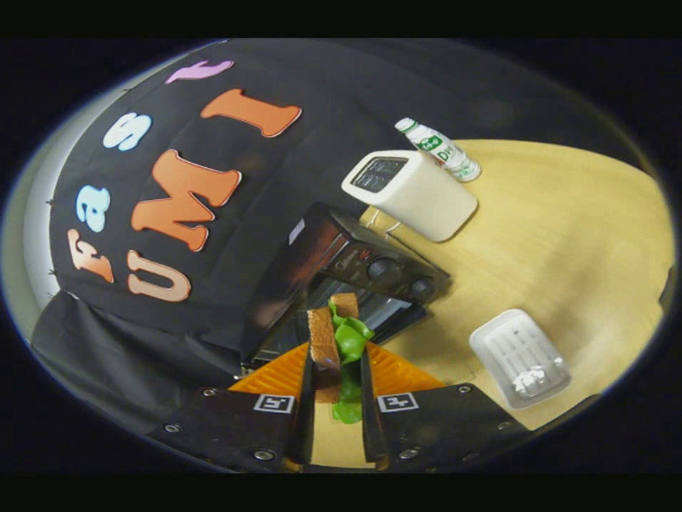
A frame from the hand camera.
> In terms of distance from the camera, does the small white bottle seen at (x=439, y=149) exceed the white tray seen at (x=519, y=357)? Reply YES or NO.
YES
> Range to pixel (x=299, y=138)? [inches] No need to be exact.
22 in
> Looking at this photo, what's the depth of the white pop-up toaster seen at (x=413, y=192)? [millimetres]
299 mm
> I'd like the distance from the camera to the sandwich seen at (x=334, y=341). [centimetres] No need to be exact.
13 cm
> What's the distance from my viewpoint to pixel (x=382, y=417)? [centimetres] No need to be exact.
6 cm
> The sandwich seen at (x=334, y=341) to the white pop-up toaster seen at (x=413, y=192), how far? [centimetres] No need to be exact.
25 cm
